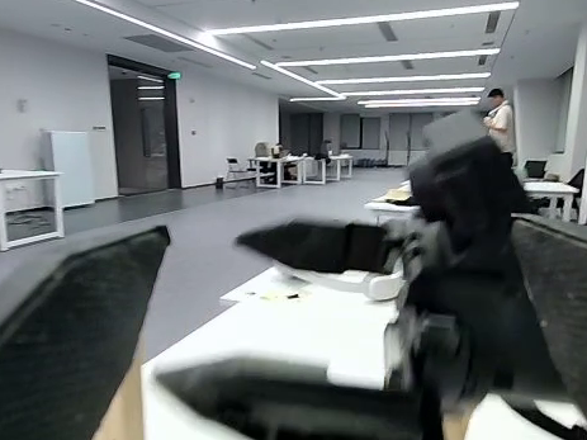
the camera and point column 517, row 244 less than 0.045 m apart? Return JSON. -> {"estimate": false}
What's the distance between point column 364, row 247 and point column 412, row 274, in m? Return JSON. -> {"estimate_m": 0.040}
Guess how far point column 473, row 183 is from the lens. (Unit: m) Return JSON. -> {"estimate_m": 0.134}
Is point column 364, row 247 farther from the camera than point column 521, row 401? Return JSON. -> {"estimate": true}
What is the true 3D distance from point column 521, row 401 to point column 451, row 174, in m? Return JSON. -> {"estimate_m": 0.090}
